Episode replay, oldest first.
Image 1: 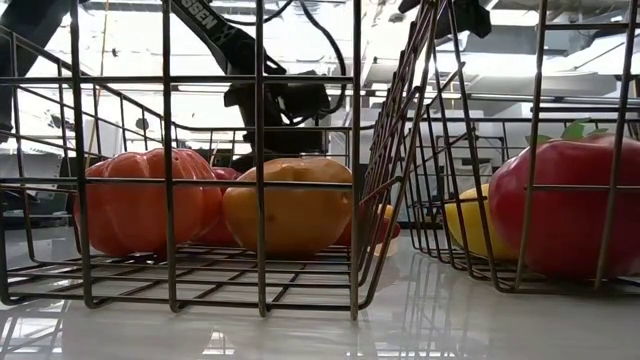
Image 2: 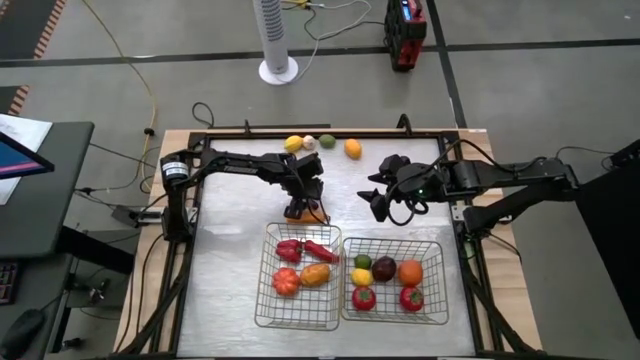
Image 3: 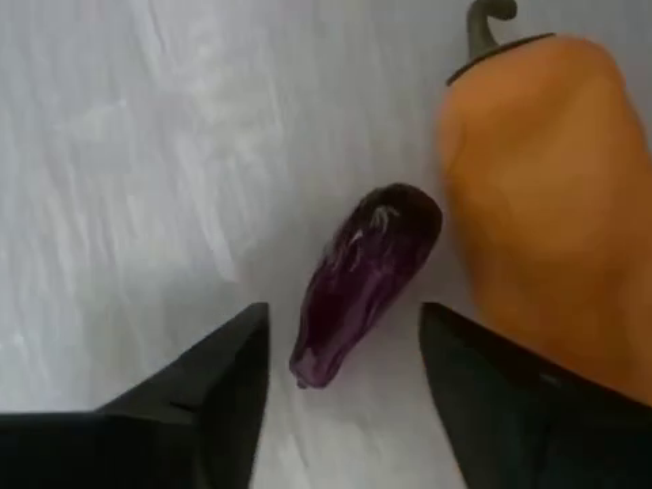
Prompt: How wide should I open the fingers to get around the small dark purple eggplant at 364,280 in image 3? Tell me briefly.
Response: Approximately 1.9 cm.

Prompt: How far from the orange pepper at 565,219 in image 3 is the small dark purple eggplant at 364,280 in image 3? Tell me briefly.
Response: Just about 4.1 cm.

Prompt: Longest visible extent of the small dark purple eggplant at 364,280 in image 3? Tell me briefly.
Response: That's around 5.1 cm.

